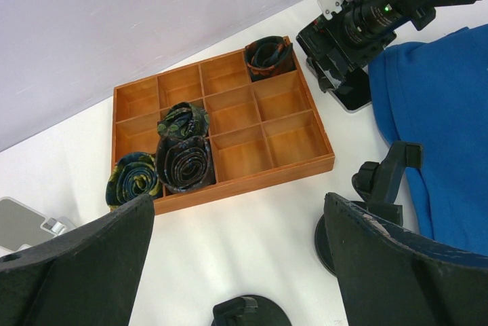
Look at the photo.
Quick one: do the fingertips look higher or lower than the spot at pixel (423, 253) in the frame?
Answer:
In the frame, the fingertips appear higher than the spot at pixel (423, 253).
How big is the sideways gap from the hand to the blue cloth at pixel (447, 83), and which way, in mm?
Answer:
About 313 millimetres right.
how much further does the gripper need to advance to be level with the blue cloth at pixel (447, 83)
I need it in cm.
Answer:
I'd say 28.8 centimetres.
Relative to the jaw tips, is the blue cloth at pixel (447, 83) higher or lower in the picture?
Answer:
In the picture, the blue cloth at pixel (447, 83) appears higher than the jaw tips.
